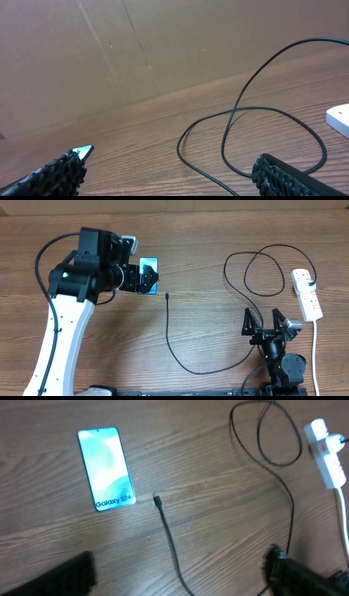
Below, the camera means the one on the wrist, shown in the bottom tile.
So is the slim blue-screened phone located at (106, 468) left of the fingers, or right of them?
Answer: left
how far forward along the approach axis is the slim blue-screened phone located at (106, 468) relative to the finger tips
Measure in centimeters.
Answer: 25.3
